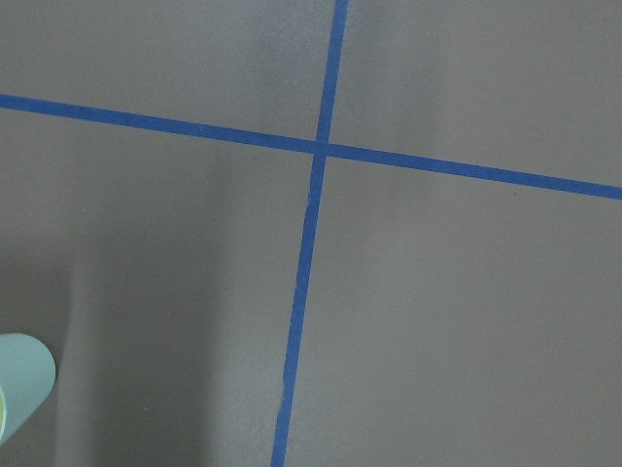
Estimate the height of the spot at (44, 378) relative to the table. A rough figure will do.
Its height is 22 mm.
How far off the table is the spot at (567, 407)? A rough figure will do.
It's 0 mm up.
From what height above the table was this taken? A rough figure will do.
It's 346 mm up.
